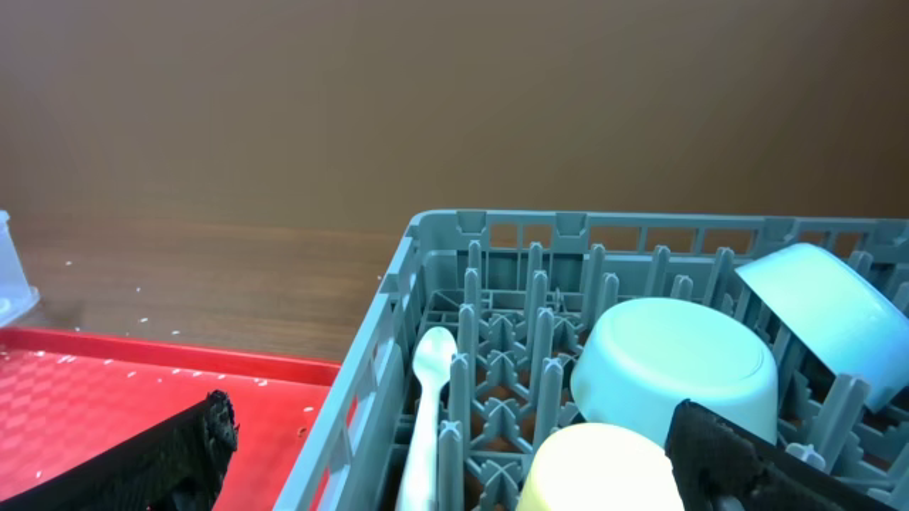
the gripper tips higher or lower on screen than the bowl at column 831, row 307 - Lower
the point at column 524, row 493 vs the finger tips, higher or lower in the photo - Lower
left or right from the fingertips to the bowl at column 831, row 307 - Right
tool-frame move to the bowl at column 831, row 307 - Right: 8.9 inches, down: 2.8 inches, forward: 6.5 inches
